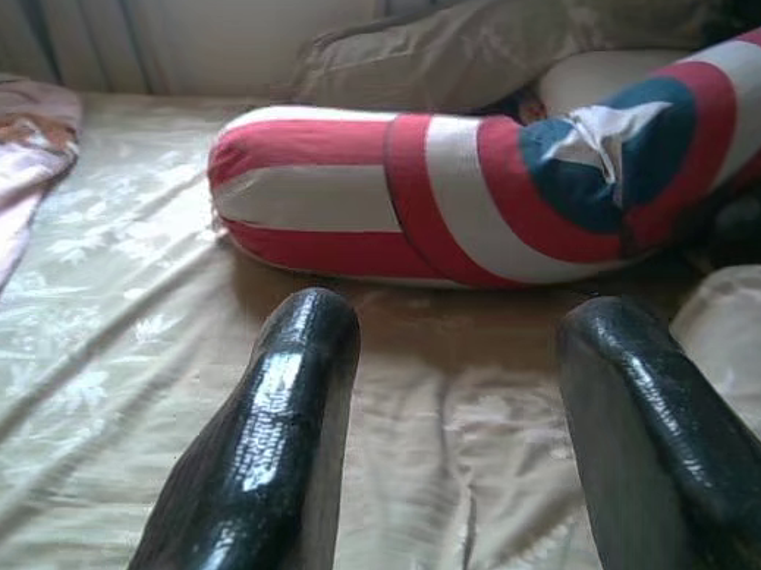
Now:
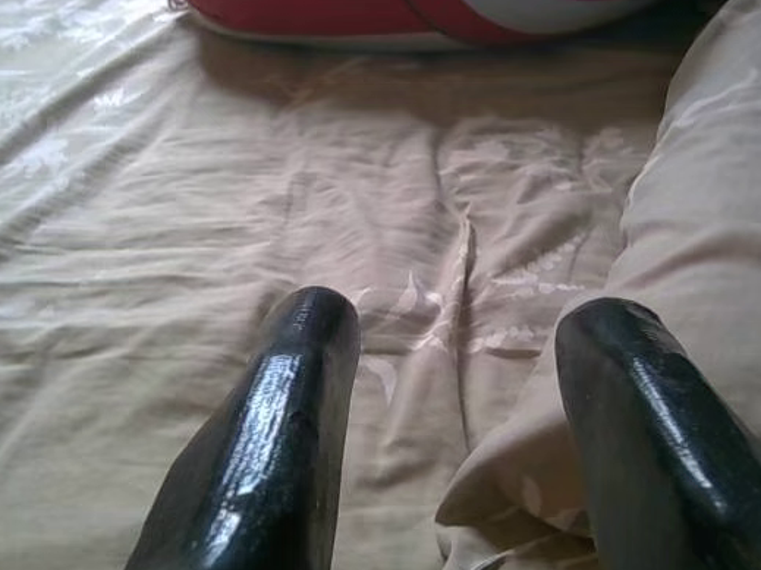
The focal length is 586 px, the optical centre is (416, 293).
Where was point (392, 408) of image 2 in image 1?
out of view
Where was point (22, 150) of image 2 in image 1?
[66, 381]
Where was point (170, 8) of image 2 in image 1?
[214, 227]
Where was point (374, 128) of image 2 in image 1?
[387, 374]
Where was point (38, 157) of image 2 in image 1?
[80, 391]
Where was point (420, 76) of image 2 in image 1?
[431, 318]
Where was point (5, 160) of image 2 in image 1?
[49, 393]
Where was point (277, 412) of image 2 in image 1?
on the gripper
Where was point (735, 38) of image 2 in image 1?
[715, 323]
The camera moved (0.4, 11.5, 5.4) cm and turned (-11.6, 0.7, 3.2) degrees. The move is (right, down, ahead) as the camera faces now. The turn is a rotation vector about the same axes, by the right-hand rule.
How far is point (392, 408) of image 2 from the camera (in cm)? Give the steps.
Same point in image 1: out of view, so can't triangulate
Estimated depth ~ 32.3 cm
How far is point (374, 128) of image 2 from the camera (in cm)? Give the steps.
Same point in image 1: (387, 374)
Lens distortion: small
With the camera's turn undone = (387, 374) rotated by (11.6, -0.7, -3.2) degrees = (381, 257)
Shift in y = 257 - 128 = 129 px
Pixels from centre = 257 - 293 = -36 px
Depth = (focal length * move down - pixels from centre * move ahead) / shift = (586 * 11.5 - (-36) * 5.4) / 129 = (6739 - (-194.4)) / 129 = 6933.4 / 129 = 53.7 cm
